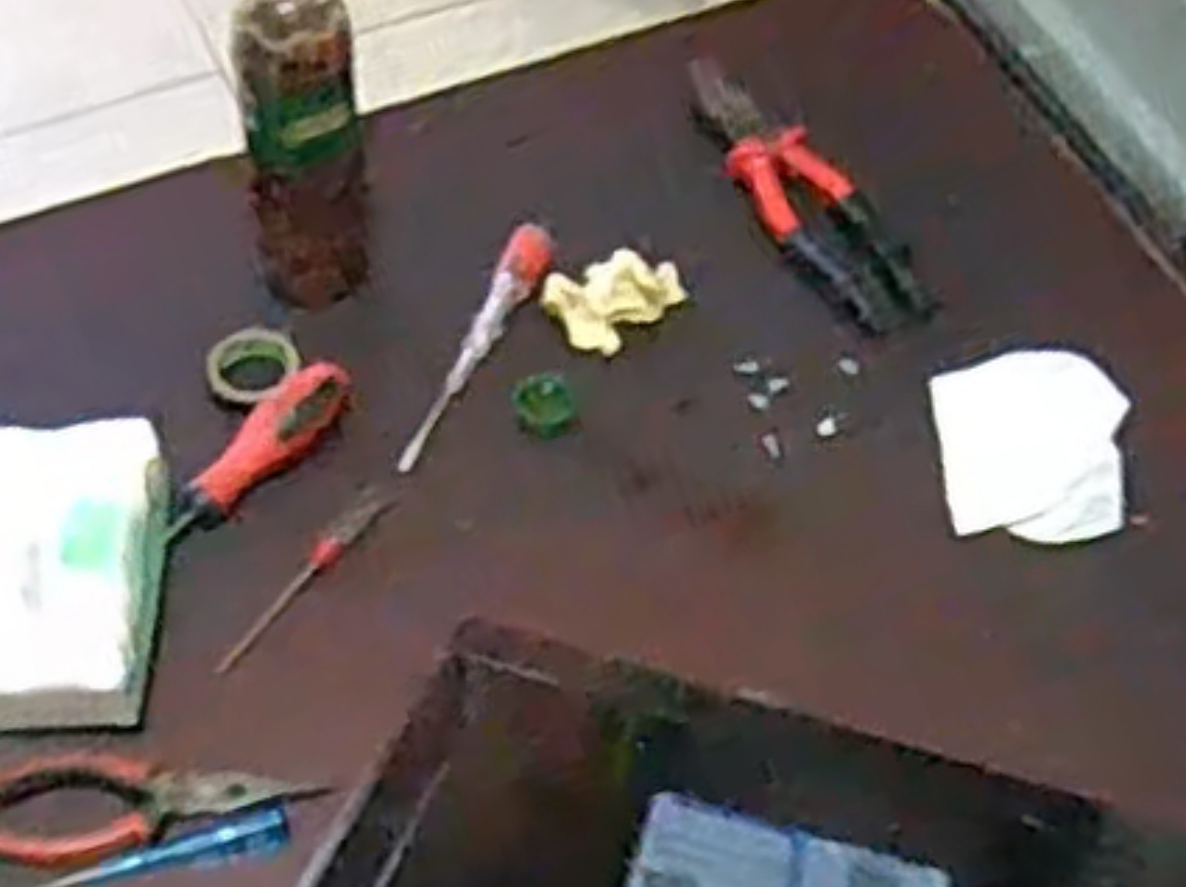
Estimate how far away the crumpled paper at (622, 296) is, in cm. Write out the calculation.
Opposite edges: (564, 341), (672, 263)
Actual size across the line of sight: about 7.2 cm
Size in pixels = sqrt((672 - 564)^2 + (341 - 263)^2) = 133 px
Focal length: about 1690 px
Depth = focal length * actual size / size in pixels = 1690 * 7.2 / 133 = 91.5 cm
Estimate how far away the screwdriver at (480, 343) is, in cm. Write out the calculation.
Opposite edges: (551, 233), (394, 467)
Actual size across the line of sight: about 15.0 cm
Size in pixels = sqrt((551 - 394)^2 + (467 - 233)^2) = 282 px
Depth = focal length * actual size / size in pixels = 1690 * 15.0 / 282 = 89.9 cm
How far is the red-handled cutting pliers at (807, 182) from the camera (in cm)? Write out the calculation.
Opposite edges: (689, 66), (909, 324)
Actual size across the line of sight: about 19.2 cm
Size in pixels = sqrt((909 - 689)^2 + (324 - 66)^2) = 339 px
Depth = focal length * actual size / size in pixels = 1690 * 19.2 / 339 = 95.7 cm
